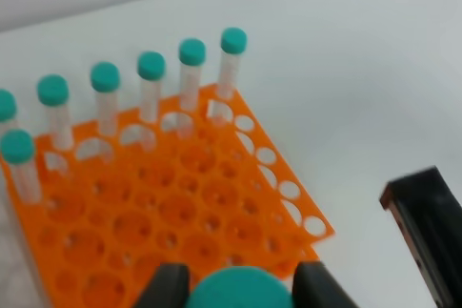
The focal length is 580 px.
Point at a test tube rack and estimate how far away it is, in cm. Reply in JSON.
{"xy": [211, 201], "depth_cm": 44.7}
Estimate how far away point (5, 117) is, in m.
0.366
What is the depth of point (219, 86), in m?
0.486
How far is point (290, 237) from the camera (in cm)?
44.8
